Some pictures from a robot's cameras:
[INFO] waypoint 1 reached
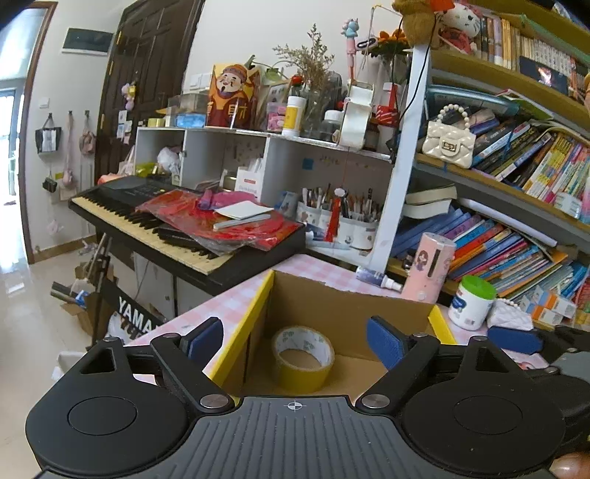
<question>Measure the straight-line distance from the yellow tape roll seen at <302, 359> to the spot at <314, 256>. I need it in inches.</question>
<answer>17.6</answer>
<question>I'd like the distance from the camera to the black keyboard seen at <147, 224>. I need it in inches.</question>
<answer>28.2</answer>
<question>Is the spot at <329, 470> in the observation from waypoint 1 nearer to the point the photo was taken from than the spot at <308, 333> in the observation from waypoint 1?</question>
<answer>Yes</answer>
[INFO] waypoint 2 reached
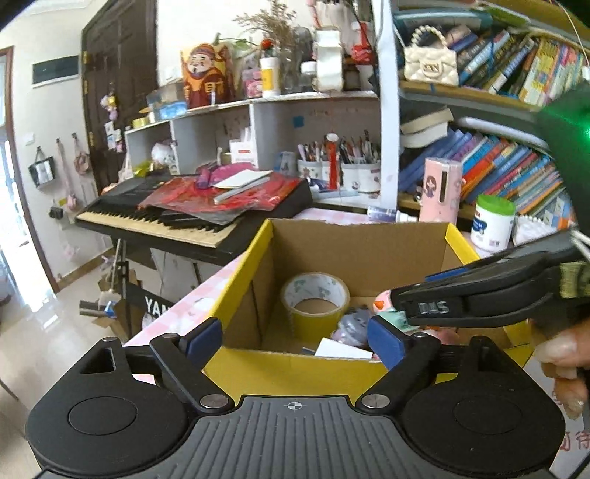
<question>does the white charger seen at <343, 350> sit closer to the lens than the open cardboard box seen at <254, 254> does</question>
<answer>Yes</answer>
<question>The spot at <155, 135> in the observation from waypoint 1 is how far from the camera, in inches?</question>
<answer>46.3</answer>
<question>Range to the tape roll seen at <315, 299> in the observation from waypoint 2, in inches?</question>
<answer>15.5</answer>
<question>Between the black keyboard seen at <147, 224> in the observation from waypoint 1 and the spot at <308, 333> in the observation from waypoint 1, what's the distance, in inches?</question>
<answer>23.4</answer>
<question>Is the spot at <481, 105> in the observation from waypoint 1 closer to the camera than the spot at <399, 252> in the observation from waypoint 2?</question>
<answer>No</answer>
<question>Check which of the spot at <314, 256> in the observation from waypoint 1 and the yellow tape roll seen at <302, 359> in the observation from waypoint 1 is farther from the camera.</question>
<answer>spot at <314, 256> in the observation from waypoint 1</answer>
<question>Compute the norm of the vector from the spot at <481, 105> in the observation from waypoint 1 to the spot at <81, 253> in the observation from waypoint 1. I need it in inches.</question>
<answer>109.1</answer>
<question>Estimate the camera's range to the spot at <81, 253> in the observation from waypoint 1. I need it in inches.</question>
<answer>74.4</answer>
